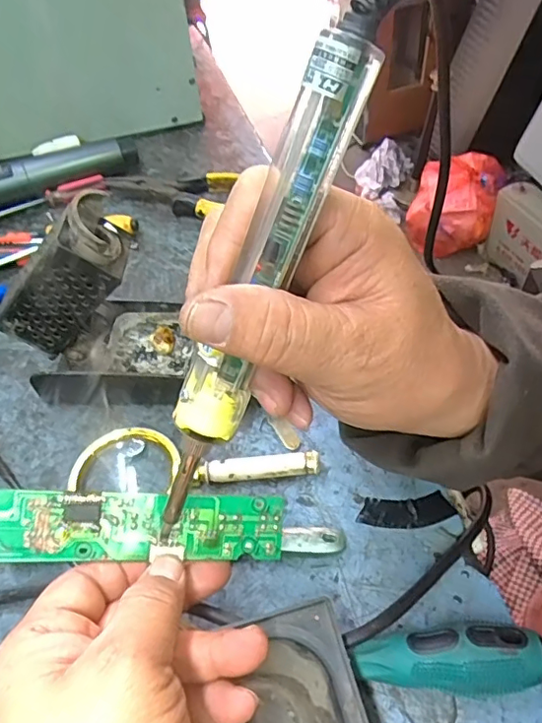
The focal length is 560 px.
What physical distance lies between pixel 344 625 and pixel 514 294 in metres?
0.19

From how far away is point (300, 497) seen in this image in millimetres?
340

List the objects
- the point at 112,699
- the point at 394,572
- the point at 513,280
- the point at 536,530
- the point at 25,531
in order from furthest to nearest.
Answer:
the point at 513,280
the point at 536,530
the point at 394,572
the point at 25,531
the point at 112,699

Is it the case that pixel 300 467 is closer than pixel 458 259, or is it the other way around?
pixel 300 467

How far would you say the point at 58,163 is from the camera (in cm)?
52.2

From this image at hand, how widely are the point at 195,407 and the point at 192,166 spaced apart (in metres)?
0.41

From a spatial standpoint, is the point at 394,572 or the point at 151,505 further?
the point at 394,572

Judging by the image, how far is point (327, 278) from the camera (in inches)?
8.11

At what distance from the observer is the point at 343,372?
19.5 centimetres

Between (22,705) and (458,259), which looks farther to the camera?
(458,259)

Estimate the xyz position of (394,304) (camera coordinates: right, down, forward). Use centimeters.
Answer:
(4.4, -2.0, 20.2)

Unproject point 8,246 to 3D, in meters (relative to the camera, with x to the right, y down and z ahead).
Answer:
(-0.225, -0.098, 0.481)

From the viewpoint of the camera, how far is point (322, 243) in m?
0.20

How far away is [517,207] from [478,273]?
21.3 cm

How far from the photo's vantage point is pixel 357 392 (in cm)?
20.3

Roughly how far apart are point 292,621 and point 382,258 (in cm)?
16.8

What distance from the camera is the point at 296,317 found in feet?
0.60

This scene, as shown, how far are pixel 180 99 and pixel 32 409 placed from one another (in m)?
0.37

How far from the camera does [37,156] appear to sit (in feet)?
1.70

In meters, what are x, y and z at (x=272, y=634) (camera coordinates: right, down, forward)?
(0.001, 0.124, 0.255)

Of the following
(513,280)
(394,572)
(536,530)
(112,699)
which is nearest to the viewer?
(112,699)

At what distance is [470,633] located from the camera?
0.862ft

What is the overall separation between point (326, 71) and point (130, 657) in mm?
198
